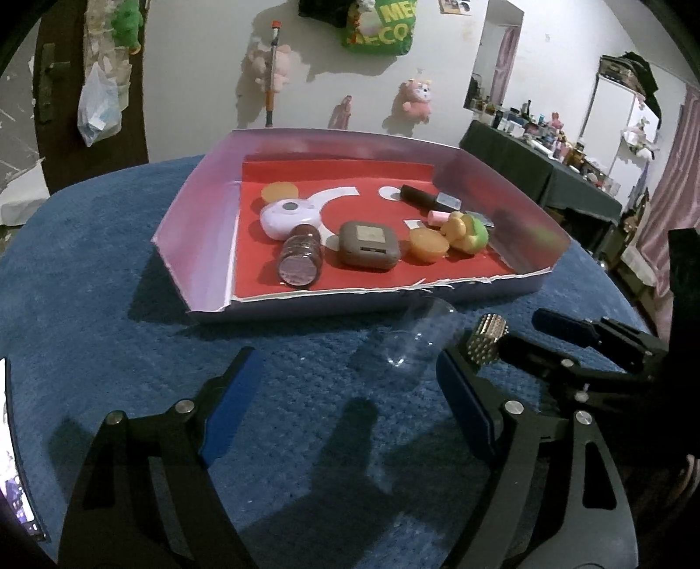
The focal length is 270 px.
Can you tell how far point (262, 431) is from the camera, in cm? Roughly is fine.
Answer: The depth is 12 centimeters.
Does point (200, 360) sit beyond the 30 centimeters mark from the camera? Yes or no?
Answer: No.
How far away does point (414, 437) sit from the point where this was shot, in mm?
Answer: Roughly 125 millimeters.
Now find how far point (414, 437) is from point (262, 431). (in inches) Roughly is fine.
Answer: Straight line: 3 inches.
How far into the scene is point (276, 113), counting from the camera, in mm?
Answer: The depth is 1113 millimeters.
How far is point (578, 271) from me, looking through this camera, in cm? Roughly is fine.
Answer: Estimated at 28 centimeters.
